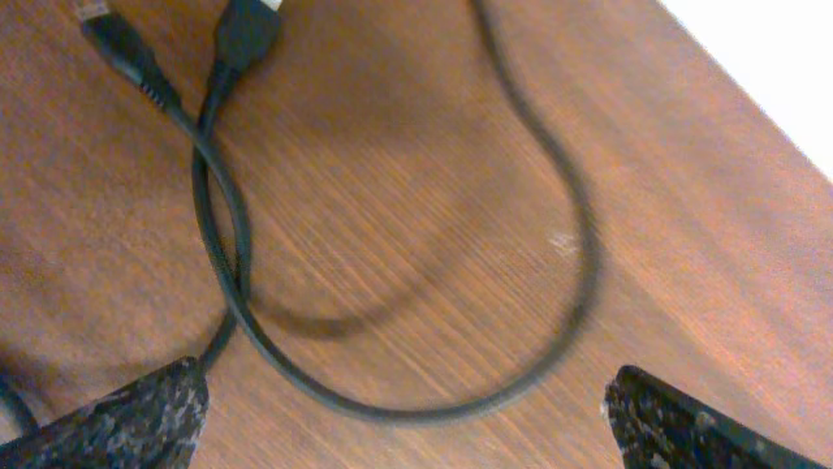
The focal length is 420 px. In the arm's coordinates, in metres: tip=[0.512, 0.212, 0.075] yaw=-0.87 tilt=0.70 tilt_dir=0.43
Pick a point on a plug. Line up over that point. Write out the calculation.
Plug: at (111, 34)
Going straight down, the gripper lands at: (369, 357)
Error right in the image ≈ -0.109 m
Error up in the image ≈ 0.126 m
Image right, in the arm's axes = (cos(yaw), sin(yaw)) = (cos(-0.87), sin(-0.87)) = (0.645, -0.764)
Image up, in the arm's axes = (-sin(yaw), cos(yaw)) = (0.764, 0.645)
Move = error right × image right + error up × image up = -0.109 × (0.645, -0.764) + 0.126 × (0.764, 0.645) = (0.026, 0.165) m
Goal = tip + move = (0.512, 0.212) + (0.026, 0.165) = (0.538, 0.377) m
Distance to move = √(0.026² + 0.165²) = 0.167 m
Lined up before the move (within 0.02 m)? 0.167 ≥ 0.02, so no
